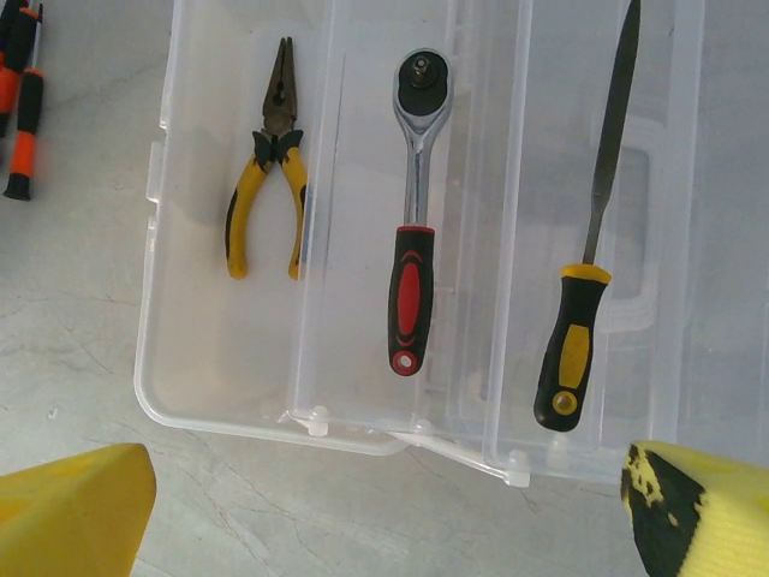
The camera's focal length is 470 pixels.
Question: If I put my fingers on the right side of the black-and-yellow-handled file at pixel (589, 241), from the camera's view, are they between the black-and-yellow-handled file at pixel (589, 241) and the red-and-black ratchet at pixel (412, 216)?
Options: no | yes
Answer: no

Question: If a printed copy of the photo were rotated by 180 degrees once, where would the black-and-yellow-handled file at pixel (589, 241) be, left or right?
Options: left | right
Answer: left

